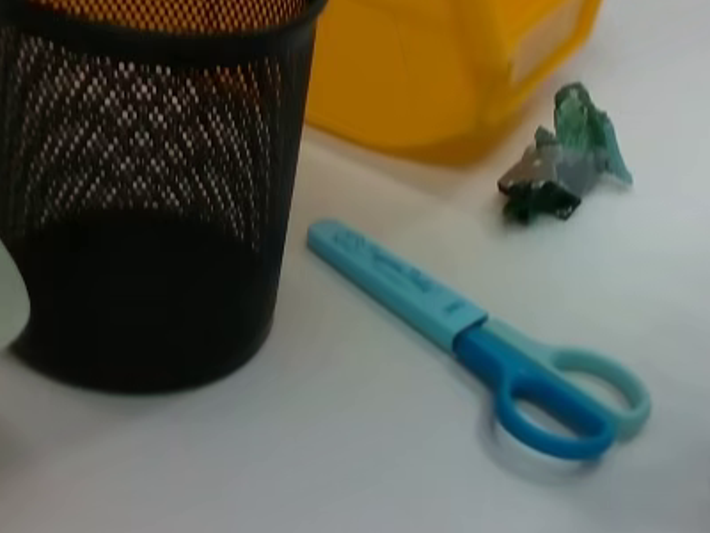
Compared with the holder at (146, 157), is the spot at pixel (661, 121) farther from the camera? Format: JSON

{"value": true}

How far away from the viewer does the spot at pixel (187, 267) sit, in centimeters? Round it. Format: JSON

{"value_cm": 27}

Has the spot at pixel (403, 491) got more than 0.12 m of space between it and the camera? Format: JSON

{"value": true}

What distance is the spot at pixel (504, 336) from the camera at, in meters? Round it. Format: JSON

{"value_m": 0.32}

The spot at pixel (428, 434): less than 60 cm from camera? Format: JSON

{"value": true}

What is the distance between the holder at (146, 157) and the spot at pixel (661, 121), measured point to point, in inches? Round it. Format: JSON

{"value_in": 12}

